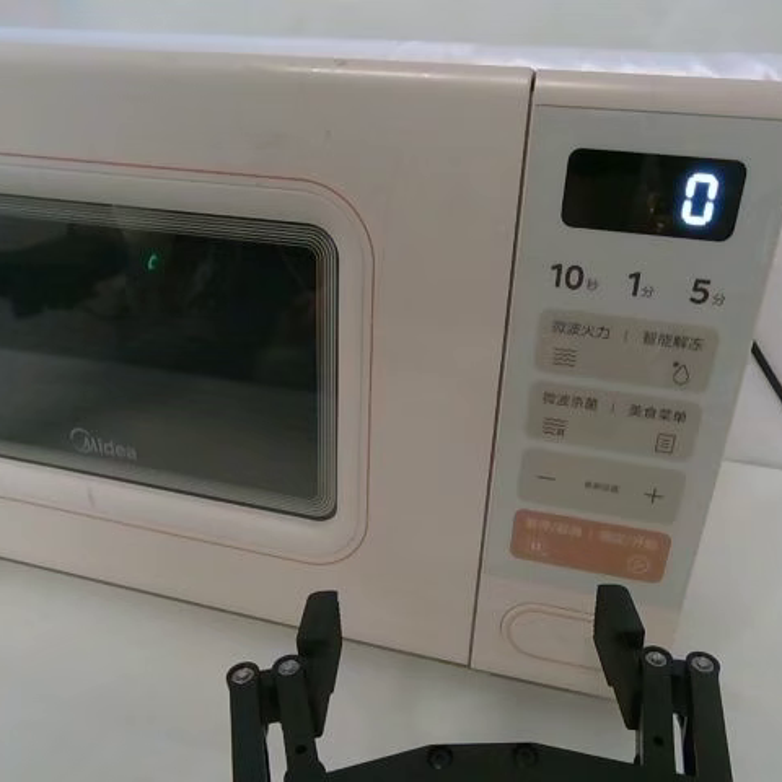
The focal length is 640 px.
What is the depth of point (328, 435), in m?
0.261
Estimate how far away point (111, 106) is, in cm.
22.5
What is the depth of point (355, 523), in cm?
26.9
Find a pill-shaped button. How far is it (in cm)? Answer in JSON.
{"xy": [561, 626], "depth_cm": 26.2}
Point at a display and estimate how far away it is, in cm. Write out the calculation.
Position in the image: (654, 196)
Edges: (563, 187), (739, 202)
Apparent size = sqrt((739 - 563)**2 + (202 - 187)**2) = 177 px
True size ~ 5.3 cm
Depth = focal length * true size / apparent size = 640 * 5.3 / 177 = 19.2 cm
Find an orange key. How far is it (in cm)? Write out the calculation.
Position in the image: (592, 551)
Edges: (511, 531), (667, 559)
Apparent size = sqrt((667 - 511)**2 + (559 - 531)**2) = 158 px
True size ~ 5.9 cm
Depth = focal length * true size / apparent size = 640 * 5.9 / 158 = 23.9 cm
